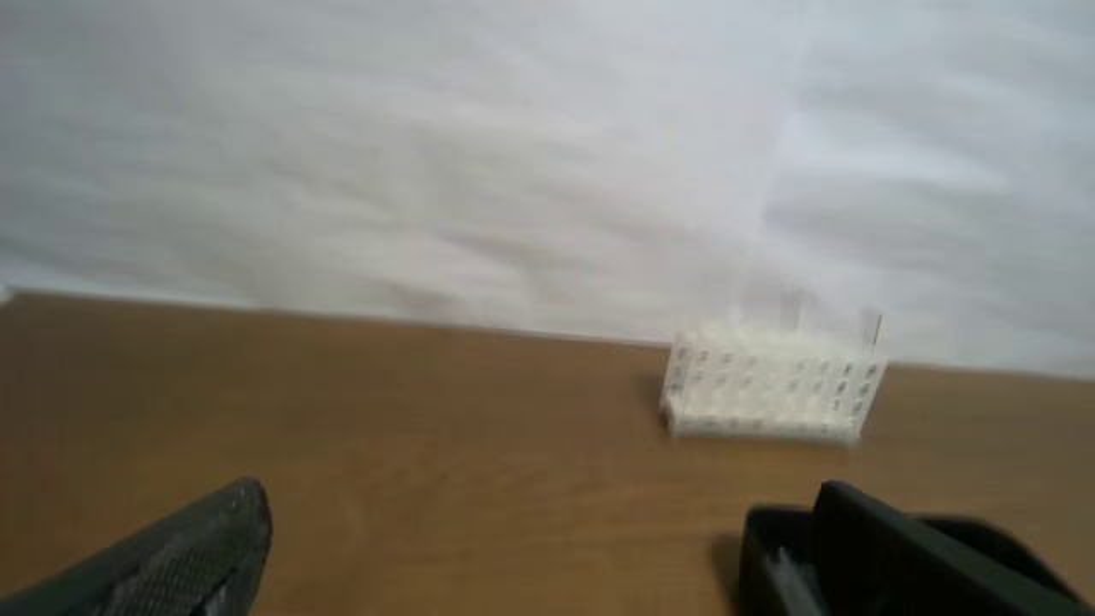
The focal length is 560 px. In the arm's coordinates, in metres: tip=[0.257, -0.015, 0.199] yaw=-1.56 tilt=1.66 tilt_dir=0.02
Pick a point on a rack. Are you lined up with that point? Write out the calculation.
Rack: pixel (774, 385)
Going straight down, the gripper lands: below the image
Error right in the image ≈ 0.216 m
Error up in the image ≈ 0.357 m
Image right, in the arm's axes = (cos(yaw), sin(yaw)) = (cos(-1.56), sin(-1.56)) = (0.011, -1.000)
Image up, in the arm's axes = (-sin(yaw), cos(yaw)) = (1.000, 0.011)
Move = error right · image right + error up · image up = 0.216 · (0.011, -1.000) + 0.357 · (1.000, 0.011) = (0.359, -0.212) m
New position = tip + move = (0.257, -0.015) + (0.359, -0.212) = (0.616, -0.227) m
Length of the move = √(0.359² + (-0.212)²) = 0.417 m
Lined up (within 0.02 m)? 0.417 ≥ 0.02, so no
